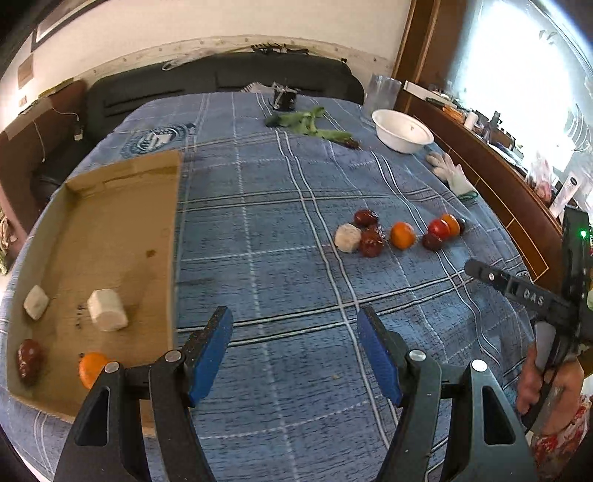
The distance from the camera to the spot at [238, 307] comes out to 18.1 cm.
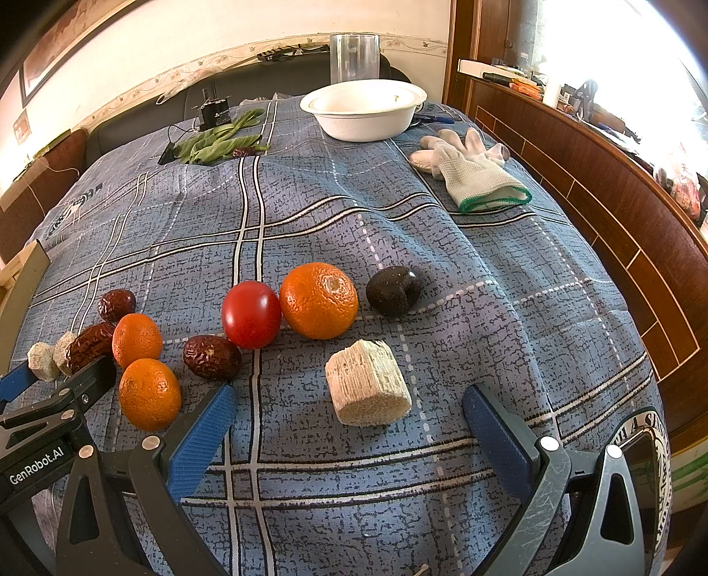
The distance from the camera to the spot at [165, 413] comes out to 9.0 cm.
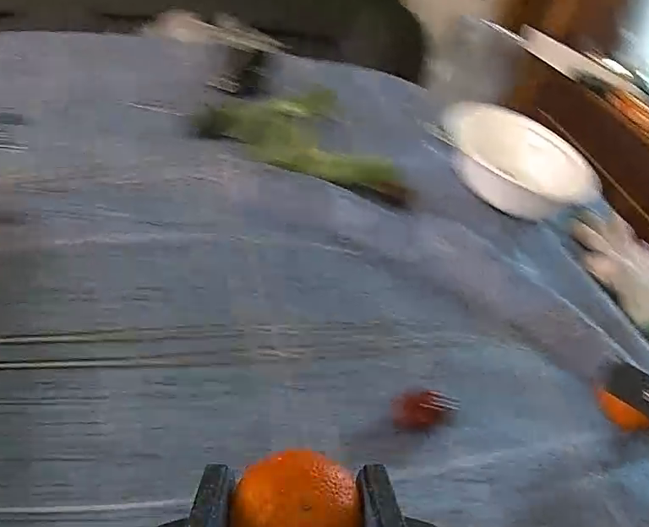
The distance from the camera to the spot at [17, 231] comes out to 26.8 cm.
